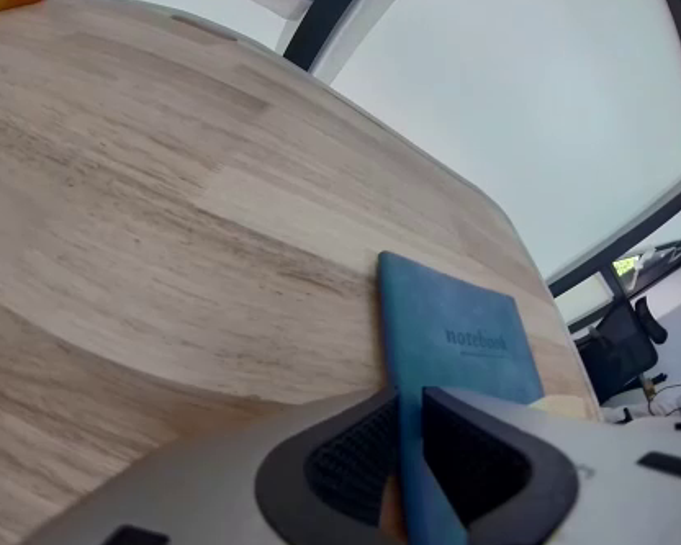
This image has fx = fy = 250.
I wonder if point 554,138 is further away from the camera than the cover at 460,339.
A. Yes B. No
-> A
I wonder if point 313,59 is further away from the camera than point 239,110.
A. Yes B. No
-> A
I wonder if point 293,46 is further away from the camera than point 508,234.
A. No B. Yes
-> B
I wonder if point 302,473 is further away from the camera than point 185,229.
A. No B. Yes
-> A
